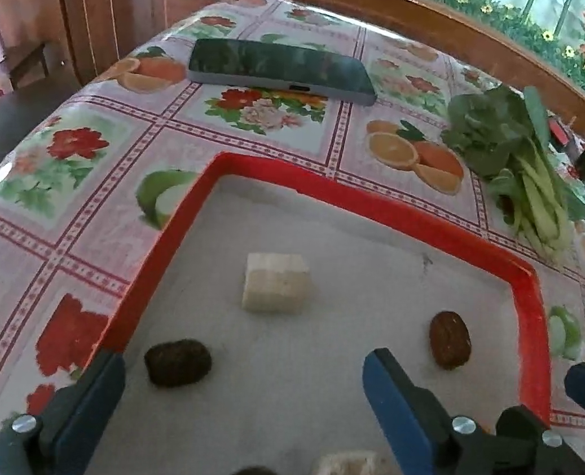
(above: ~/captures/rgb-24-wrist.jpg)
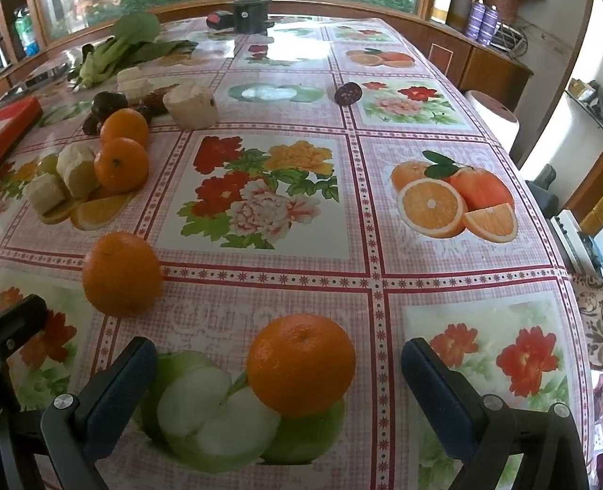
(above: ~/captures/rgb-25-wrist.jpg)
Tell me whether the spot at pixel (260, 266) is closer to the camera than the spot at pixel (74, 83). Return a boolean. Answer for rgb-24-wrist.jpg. True
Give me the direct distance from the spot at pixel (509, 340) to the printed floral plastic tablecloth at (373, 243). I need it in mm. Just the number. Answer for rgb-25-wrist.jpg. 86
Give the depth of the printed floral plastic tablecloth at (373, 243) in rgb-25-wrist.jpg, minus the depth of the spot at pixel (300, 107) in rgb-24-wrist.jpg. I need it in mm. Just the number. -120
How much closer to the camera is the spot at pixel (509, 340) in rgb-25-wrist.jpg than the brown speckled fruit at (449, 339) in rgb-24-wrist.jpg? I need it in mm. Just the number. 44
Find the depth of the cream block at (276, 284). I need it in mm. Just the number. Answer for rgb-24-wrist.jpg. 145
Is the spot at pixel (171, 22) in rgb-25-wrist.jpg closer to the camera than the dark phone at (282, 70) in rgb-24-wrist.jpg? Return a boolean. False
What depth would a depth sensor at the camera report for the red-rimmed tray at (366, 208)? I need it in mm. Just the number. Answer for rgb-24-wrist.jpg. 180
